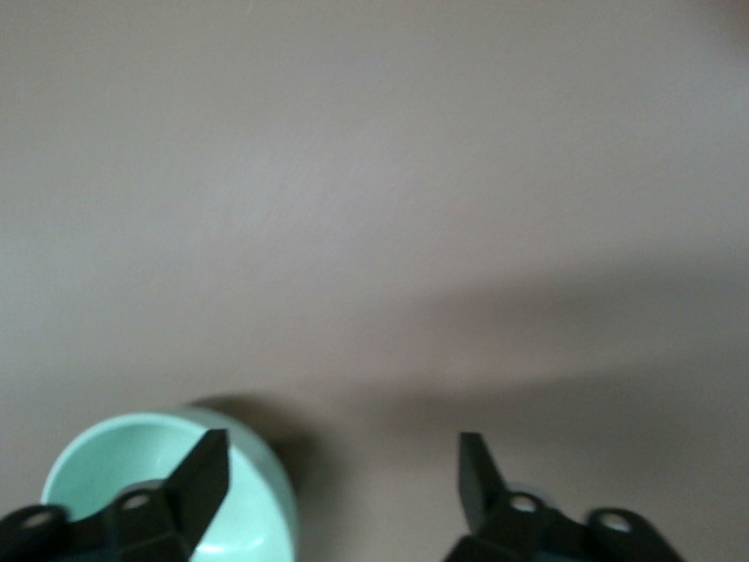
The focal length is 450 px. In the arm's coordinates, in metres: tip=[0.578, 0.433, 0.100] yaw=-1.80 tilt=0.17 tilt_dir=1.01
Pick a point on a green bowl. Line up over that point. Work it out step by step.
Green bowl: at (129, 450)
Spot straight below the gripper: (382, 378)
Error right in the picture ≈ -0.141 m
Error up in the picture ≈ -0.038 m
Picture right, in the arm's axes = (cos(yaw), sin(yaw)) = (cos(-1.80), sin(-1.80)) = (-0.227, -0.974)
Picture up, in the arm's axes = (-sin(yaw), cos(yaw)) = (0.974, -0.227)
Move = error right × picture right + error up × picture up = -0.141 × (-0.227, -0.974) + (-0.038) × (0.974, -0.227) = (-0.005, 0.146) m
Target = tip + move = (0.578, 0.433) + (-0.005, 0.146) = (0.573, 0.579) m
Length of the move = √((-0.005)² + 0.146²) = 0.146 m
Lined up before the move (within 0.02 m)? 0.146 ≥ 0.02, so no
